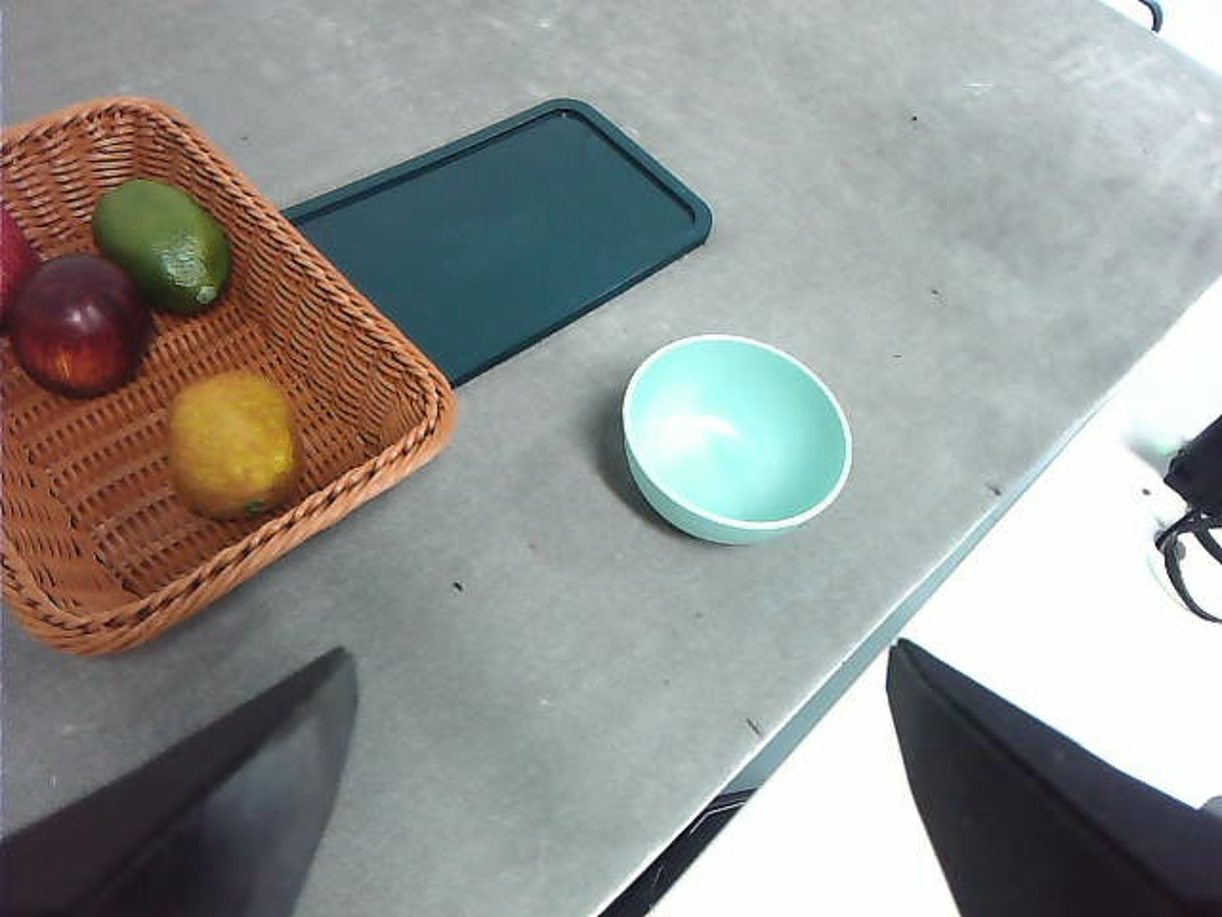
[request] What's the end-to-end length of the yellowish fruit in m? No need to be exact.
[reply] 0.07 meters.
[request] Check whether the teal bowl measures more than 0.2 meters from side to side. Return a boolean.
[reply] False
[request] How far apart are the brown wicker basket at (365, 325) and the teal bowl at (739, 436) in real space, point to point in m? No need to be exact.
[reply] 0.21 meters.
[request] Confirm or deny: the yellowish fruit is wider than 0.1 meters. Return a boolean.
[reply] False
